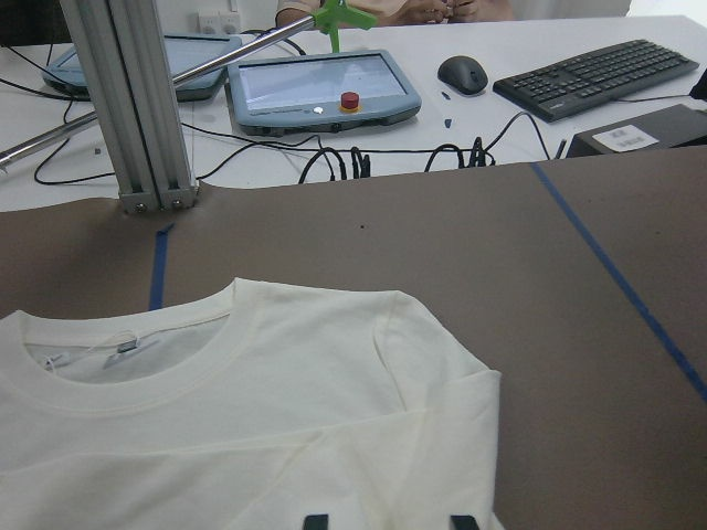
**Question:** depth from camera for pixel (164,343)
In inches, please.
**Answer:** About 15.2in.

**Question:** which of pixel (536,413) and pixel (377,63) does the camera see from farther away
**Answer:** Pixel (377,63).

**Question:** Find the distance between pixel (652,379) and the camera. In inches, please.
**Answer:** About 15.1in.

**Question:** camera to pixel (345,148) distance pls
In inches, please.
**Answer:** About 30.8in.

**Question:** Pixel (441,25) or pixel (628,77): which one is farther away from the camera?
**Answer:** Pixel (441,25).

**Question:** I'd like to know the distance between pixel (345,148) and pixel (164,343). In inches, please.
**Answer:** About 18.9in.

